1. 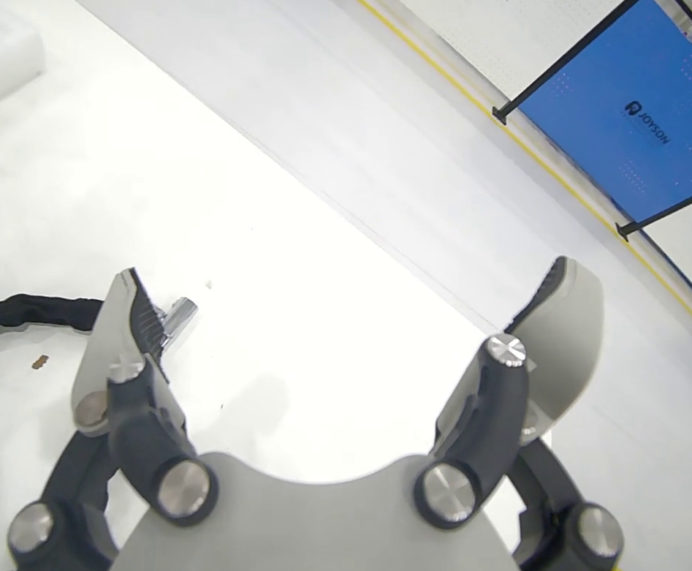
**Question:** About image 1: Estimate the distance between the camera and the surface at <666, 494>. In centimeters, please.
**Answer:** 170.2

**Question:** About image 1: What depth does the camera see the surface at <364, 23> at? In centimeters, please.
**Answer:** 194.9

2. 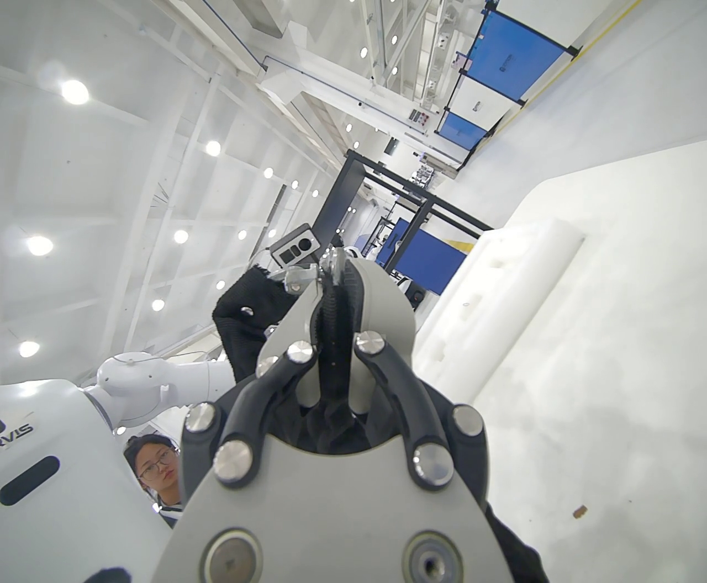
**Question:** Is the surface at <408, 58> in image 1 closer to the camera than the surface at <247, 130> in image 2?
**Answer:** yep

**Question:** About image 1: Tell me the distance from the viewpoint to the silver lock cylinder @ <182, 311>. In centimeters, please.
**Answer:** 28.8

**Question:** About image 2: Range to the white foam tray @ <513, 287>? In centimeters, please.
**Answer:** 31.6

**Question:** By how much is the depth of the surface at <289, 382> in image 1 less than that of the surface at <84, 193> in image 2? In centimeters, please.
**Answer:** 242.0

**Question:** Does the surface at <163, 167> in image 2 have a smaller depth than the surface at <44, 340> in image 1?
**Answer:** nope

